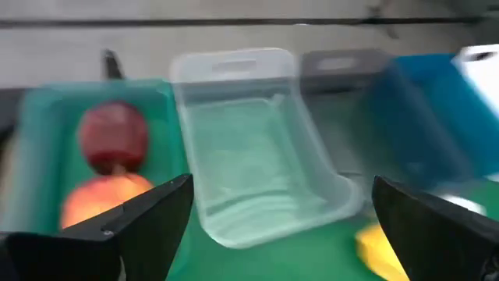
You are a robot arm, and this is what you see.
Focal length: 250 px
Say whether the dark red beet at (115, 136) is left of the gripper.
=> yep
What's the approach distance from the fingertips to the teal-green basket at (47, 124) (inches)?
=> 5.9 inches
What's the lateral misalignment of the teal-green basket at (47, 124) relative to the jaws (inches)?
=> left: 8.7 inches
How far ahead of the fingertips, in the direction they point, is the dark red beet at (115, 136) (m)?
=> 0.123 metres
